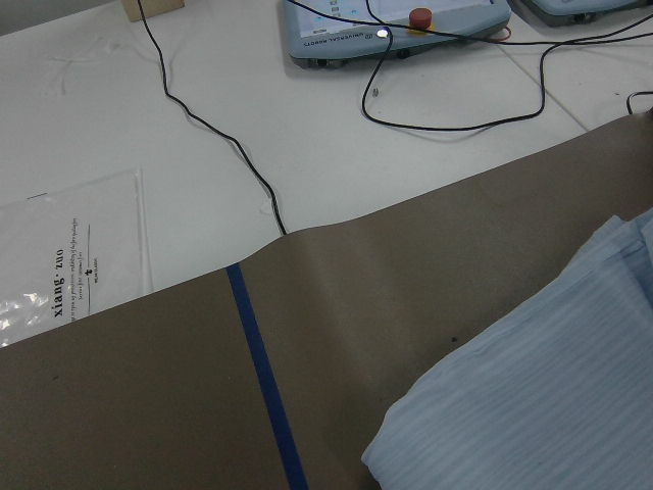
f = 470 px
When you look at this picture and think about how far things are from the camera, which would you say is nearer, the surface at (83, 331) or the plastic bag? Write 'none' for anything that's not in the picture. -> the surface at (83, 331)
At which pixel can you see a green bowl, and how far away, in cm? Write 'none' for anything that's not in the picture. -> none
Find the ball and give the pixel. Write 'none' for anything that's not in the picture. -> none
